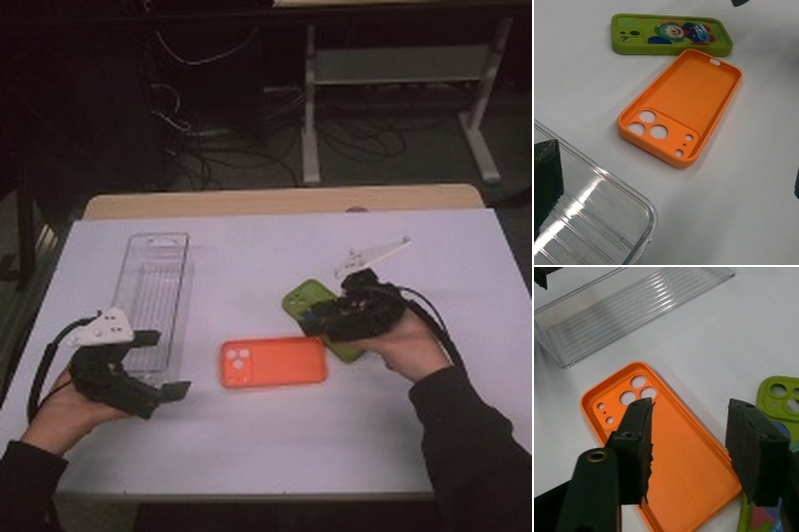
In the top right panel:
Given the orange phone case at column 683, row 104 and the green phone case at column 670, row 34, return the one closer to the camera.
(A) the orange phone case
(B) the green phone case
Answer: (A) the orange phone case
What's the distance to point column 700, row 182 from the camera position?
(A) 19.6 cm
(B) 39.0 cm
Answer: (A) 19.6 cm
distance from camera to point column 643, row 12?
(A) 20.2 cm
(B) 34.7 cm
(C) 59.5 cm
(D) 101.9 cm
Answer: (B) 34.7 cm
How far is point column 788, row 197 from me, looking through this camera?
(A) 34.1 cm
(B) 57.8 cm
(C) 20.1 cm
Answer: (C) 20.1 cm
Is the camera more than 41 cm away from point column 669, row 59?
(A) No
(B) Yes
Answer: (A) No
